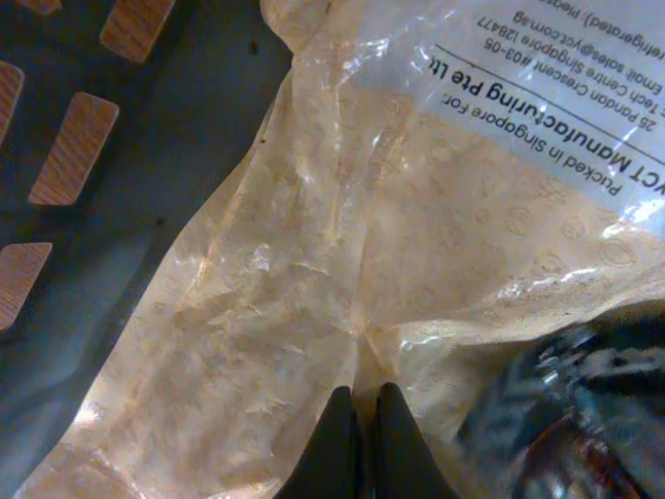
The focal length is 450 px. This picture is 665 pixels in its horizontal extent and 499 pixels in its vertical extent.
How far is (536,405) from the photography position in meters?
0.117

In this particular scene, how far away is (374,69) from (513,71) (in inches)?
1.34

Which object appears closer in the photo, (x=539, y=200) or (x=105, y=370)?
(x=539, y=200)

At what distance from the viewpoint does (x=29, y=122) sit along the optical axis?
0.090 m

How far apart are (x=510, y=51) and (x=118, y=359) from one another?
0.136 meters

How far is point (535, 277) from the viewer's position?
11.1 centimetres

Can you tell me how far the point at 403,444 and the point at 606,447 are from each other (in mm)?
76

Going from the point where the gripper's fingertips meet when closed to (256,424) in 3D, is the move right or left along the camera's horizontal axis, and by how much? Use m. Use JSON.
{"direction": "left", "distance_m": 0.028}

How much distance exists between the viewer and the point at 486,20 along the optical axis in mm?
104

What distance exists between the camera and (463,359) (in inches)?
4.77

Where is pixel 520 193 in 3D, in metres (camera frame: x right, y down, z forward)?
(0.048, -0.014, 0.111)

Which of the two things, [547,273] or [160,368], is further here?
[160,368]

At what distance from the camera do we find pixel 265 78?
0.388 ft

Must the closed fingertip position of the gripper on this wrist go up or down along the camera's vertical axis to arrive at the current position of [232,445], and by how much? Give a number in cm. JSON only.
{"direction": "down", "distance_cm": 2.2}

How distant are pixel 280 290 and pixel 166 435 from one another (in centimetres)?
5.6

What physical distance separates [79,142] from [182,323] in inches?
2.18

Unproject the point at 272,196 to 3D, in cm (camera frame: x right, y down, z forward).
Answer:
(-1.6, -1.4, 12.2)

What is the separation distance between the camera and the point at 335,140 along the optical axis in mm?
117

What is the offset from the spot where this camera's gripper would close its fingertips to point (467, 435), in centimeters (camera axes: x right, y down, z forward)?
(3.1, 1.9, 2.8)

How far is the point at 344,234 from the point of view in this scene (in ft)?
0.394

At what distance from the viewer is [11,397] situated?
0.418ft

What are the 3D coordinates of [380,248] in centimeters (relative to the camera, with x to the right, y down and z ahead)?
(1.3, 0.0, 12.0)

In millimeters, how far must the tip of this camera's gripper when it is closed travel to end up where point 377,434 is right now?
25

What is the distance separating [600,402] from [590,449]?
12 millimetres

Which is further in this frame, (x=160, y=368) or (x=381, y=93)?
(x=160, y=368)
